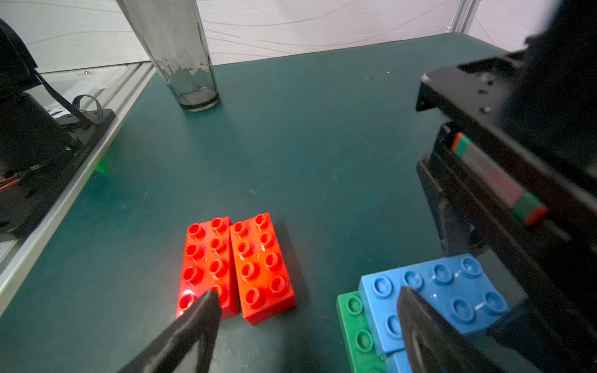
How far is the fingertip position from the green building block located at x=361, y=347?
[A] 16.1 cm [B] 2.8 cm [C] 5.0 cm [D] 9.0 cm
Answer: C
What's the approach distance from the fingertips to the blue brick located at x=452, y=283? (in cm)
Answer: 1.8 cm
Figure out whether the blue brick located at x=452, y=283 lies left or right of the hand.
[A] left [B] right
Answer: B
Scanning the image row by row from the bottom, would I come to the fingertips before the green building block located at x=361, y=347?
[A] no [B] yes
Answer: A
